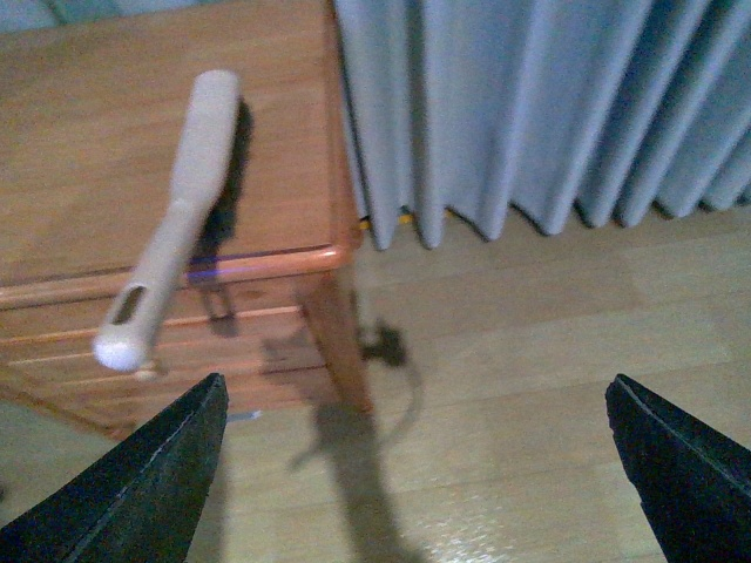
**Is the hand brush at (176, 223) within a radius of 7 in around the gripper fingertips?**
No.

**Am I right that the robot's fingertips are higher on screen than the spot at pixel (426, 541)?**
Yes.

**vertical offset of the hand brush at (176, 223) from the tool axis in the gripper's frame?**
1.5 in down.

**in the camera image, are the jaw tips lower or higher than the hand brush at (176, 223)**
Lower.

